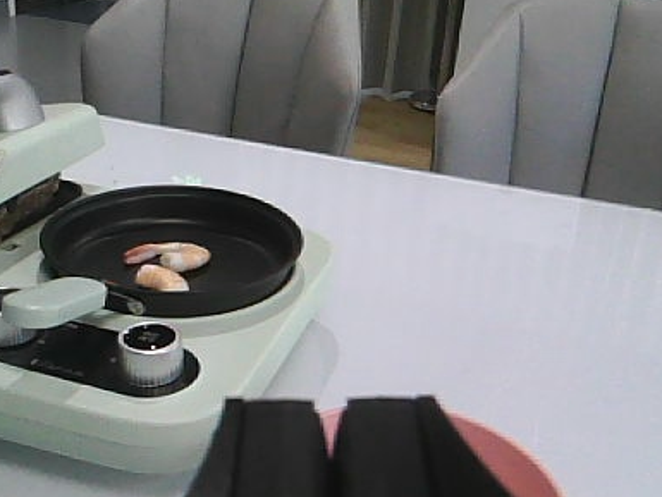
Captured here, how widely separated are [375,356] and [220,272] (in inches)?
4.73

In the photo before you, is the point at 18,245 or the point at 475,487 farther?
the point at 18,245

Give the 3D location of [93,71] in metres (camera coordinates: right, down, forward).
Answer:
(-0.389, -0.290, 1.379)

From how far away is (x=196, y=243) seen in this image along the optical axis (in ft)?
1.912

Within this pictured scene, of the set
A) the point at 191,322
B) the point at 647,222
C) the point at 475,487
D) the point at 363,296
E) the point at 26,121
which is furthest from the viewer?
the point at 647,222

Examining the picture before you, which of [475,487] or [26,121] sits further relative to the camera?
[26,121]

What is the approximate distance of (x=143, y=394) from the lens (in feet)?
1.346

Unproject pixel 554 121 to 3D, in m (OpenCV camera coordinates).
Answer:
(0.341, -0.195, 1.301)

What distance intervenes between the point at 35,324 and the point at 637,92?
109.2 cm

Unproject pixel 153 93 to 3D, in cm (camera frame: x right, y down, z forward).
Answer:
(-30.2, -26.4, 143.6)

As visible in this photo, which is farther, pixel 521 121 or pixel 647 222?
pixel 521 121

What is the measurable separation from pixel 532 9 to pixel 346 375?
908mm

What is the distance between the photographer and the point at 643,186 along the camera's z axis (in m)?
1.275

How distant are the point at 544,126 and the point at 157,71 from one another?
2.113 feet

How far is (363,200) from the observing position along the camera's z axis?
2.737 ft

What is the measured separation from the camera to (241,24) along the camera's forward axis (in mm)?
1428

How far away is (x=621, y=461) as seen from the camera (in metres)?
0.498

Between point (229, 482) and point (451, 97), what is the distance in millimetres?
1185

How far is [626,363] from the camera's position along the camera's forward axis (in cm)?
59.9

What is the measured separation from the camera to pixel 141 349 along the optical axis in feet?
1.352

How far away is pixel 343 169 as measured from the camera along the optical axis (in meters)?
0.914

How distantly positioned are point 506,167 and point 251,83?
0.450 m

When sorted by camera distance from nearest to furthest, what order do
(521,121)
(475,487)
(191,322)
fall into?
(475,487)
(191,322)
(521,121)
